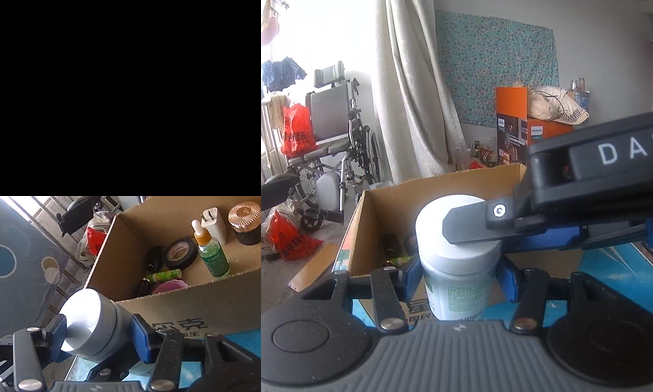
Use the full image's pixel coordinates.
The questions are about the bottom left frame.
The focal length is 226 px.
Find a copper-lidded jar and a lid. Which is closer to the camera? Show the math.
Copper-lidded jar: at (247, 224), depth ≈ 26.9 cm
Lid: at (87, 324), depth ≈ 13.4 cm
Compare the depths: 13.4 < 26.9
Closer to the camera: lid
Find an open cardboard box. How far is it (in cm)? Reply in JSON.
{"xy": [243, 293], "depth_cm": 17.5}
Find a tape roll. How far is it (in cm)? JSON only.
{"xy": [181, 253], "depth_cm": 39.4}
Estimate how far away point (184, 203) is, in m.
0.364
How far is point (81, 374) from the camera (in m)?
0.343
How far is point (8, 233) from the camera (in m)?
1.418
